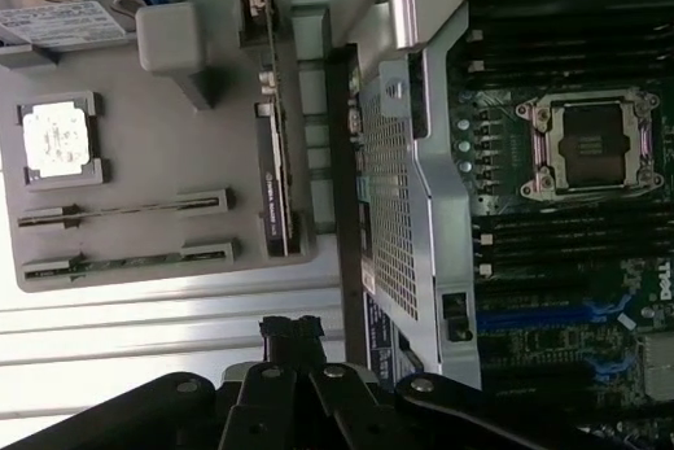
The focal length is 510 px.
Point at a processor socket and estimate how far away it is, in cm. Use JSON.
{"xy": [590, 136], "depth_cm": 35.3}
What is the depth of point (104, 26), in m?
0.307
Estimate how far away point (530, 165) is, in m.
0.355
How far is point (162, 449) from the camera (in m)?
0.094
